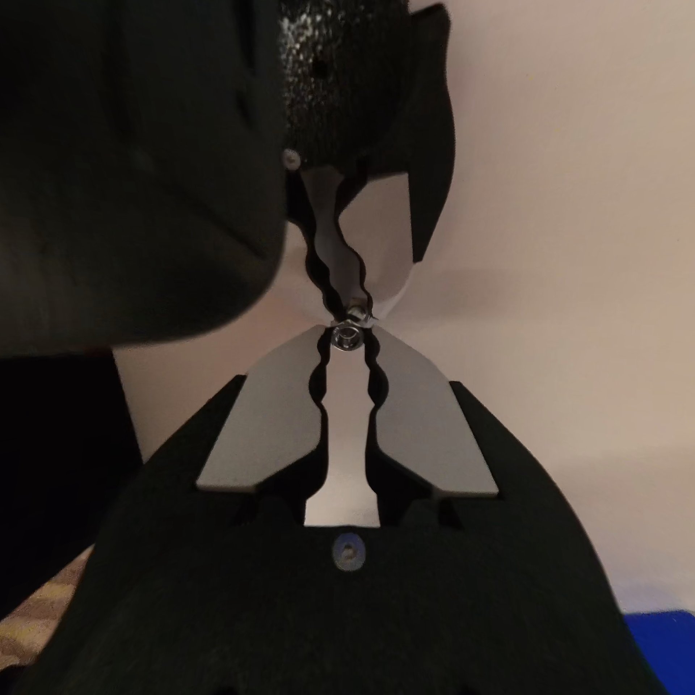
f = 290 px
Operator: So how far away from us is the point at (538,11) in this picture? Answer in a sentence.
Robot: The distance between the camera and the point at (538,11) comes out to 5.4 inches.
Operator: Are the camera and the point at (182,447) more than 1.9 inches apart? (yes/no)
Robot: yes
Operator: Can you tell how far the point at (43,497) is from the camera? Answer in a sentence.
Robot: The point at (43,497) has a depth from the camera of 6.9 inches.
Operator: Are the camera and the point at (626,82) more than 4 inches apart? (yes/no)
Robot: yes
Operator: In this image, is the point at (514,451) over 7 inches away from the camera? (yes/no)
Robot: no
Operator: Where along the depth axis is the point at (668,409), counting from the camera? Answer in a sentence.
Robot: The z-distance from the camera to the point at (668,409) is 6.8 inches.
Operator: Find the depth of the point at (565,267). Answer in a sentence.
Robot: From the lens, the point at (565,267) is about 6.4 inches away.
